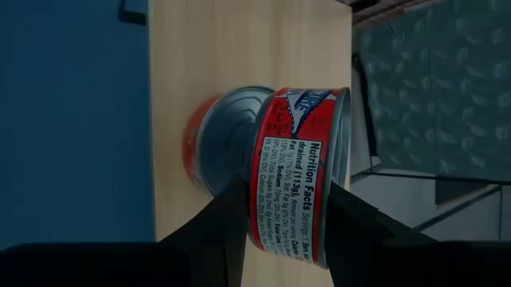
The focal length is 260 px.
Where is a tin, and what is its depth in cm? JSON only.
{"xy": [299, 148], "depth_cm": 9.2}
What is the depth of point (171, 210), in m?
0.179
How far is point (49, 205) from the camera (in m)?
0.257
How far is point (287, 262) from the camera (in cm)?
23.3
